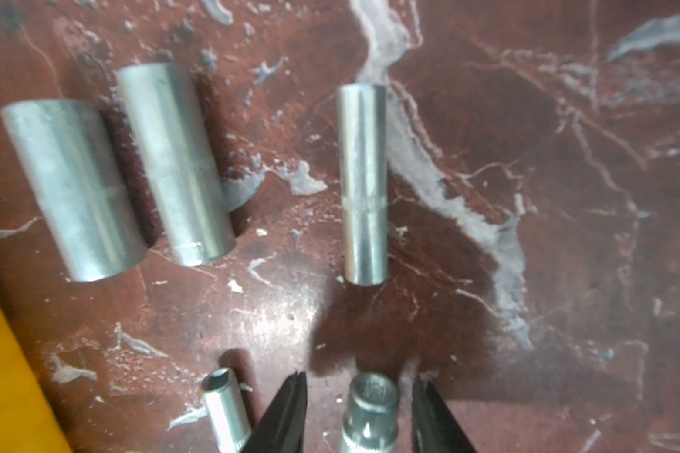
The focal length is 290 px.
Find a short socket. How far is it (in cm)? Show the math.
Pixel: (368, 423)
Endpoints: (342, 425), (398, 431)
Size in the image = √((398 - 342)² + (431 - 425)²) = 56 px
Real size ≈ 1.8 cm
Depth = focal length · real size / size in the image = 290 · 1.8 / 56 = 9.3 cm
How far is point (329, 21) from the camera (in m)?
0.073
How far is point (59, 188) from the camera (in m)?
0.080
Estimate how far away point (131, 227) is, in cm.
9.2
